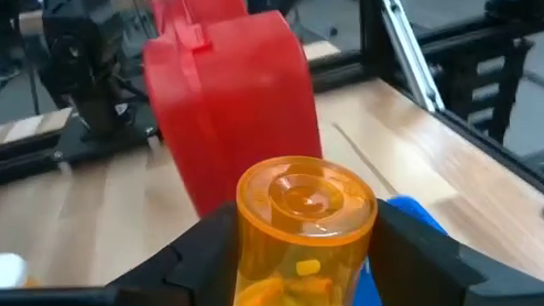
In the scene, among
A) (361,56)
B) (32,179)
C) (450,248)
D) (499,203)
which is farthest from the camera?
(361,56)

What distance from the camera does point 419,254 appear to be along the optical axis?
0.073 m

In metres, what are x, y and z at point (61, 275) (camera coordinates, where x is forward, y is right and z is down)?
(0.294, -0.175, 0.102)

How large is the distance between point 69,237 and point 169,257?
0.315 metres

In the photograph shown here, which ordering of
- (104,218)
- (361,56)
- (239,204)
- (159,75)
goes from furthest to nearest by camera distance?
1. (361,56)
2. (104,218)
3. (159,75)
4. (239,204)

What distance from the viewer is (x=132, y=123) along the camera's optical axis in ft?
1.442

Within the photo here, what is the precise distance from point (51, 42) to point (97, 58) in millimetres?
44

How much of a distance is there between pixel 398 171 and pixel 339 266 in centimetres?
26.0

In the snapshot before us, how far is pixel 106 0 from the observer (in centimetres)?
38.4

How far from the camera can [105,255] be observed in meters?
0.304

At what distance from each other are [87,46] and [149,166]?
0.459 feet

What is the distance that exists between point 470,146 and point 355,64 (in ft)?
0.672

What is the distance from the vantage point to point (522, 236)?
25.3cm

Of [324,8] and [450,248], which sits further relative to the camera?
[324,8]

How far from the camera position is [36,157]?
0.428 meters

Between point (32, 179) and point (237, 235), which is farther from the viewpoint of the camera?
point (32, 179)

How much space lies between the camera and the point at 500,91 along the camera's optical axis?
0.539m

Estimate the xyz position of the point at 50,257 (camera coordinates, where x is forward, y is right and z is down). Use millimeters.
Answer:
(312, -195, 92)

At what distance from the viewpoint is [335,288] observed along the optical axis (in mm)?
94

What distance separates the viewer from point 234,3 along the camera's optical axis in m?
0.326

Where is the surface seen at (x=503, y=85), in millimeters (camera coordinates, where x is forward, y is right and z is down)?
(534, 352, -103)

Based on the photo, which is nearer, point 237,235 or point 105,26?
point 237,235

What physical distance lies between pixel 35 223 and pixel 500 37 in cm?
62.2
